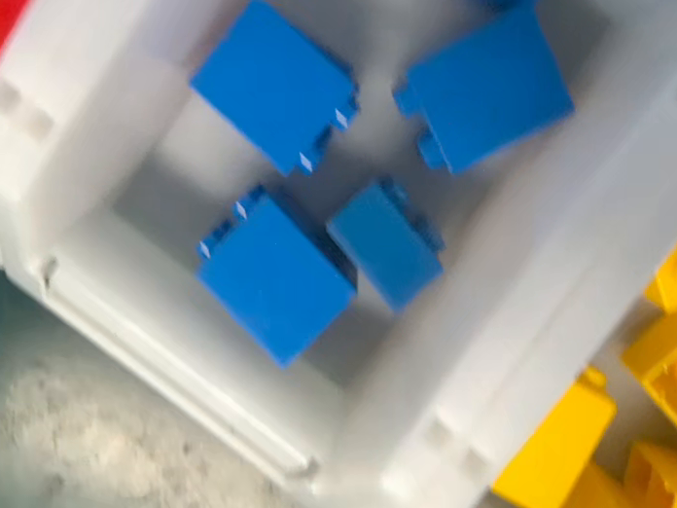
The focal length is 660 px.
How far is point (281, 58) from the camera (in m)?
0.19
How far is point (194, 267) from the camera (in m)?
0.22
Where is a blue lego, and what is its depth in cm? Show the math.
Pixel: (267, 79)
Opposite edges: (219, 44), (330, 134)
Apparent size = √((330 − 219)² + (134 − 44)²) = 143 px
Actual size ≈ 4.0 cm
Depth = focal length × actual size / apparent size = 660 × 4.0 / 143 = 18.5 cm
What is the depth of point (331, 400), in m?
0.21
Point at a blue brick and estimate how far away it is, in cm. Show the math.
Pixel: (384, 236)
Opposite edges: (353, 198), (427, 284)
Apparent size = √((427 − 353)² + (284 − 198)²) = 113 px
Actual size ≈ 3.2 cm
Depth = focal length × actual size / apparent size = 660 × 3.2 / 113 = 18.7 cm
